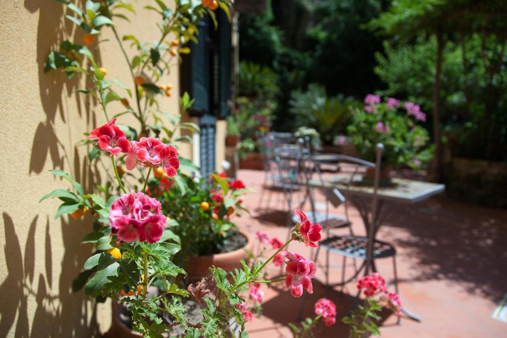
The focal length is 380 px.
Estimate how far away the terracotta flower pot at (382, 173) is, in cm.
288.7
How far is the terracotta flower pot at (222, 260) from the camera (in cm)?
167.6
